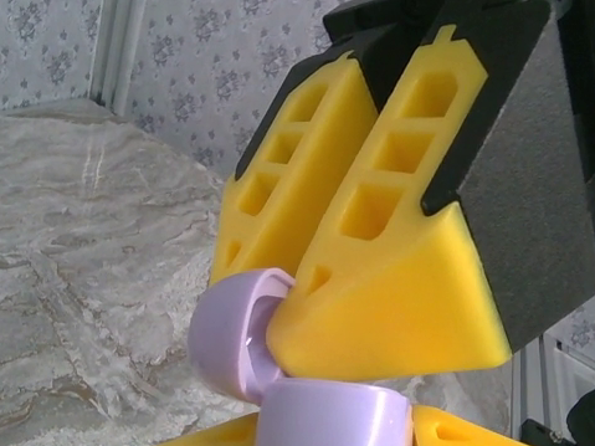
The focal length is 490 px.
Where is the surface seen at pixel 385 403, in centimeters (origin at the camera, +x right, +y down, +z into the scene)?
(1.1, 2.3, 6.1)

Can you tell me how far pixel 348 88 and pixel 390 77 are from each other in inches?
0.55

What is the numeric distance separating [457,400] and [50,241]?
0.44 m

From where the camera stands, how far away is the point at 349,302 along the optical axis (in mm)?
75

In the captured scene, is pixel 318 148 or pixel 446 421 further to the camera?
pixel 318 148

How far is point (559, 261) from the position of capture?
8.5 centimetres

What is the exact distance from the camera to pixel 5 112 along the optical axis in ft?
2.17

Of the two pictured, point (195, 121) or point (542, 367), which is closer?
point (542, 367)

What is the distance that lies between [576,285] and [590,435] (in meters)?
0.35

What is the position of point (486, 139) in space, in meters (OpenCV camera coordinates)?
(0.027, -0.012, 0.069)

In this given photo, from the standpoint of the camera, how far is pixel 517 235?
0.08 m

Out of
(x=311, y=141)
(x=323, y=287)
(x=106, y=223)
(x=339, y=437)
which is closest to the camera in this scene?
(x=339, y=437)

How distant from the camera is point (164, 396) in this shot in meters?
0.38

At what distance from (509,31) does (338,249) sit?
1.76 inches

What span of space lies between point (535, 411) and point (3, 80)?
2.548 feet

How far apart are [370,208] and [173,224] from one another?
516mm

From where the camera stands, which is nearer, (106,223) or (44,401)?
(44,401)

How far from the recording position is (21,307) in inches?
15.96

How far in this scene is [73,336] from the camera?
39.9cm

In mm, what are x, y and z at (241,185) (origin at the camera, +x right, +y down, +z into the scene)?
(-13, -8, 115)

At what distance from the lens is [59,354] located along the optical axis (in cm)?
38.0

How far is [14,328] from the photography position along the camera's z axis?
1.266 ft

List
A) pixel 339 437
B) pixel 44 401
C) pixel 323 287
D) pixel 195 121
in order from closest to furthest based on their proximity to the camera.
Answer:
pixel 339 437 → pixel 323 287 → pixel 44 401 → pixel 195 121
